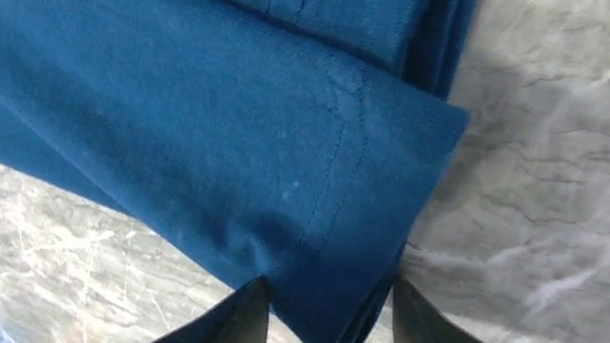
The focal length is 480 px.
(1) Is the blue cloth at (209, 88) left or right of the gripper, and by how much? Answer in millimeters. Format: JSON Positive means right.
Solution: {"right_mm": -29}
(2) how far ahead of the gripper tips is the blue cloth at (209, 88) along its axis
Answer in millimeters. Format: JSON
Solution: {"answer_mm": 24}
